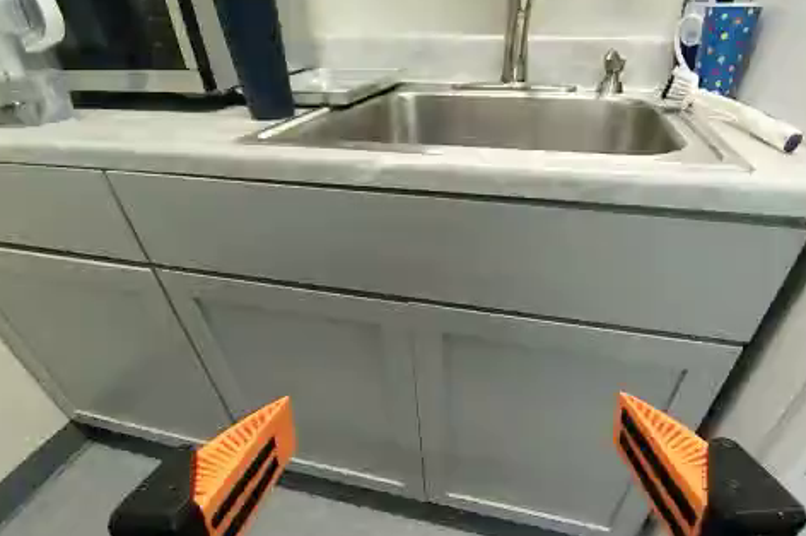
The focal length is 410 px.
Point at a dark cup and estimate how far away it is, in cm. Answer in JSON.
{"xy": [256, 53], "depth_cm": 59.9}
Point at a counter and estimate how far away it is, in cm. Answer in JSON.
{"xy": [128, 142], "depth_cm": 56.8}
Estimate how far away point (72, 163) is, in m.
0.591
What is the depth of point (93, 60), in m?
0.705
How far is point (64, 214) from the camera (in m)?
0.658
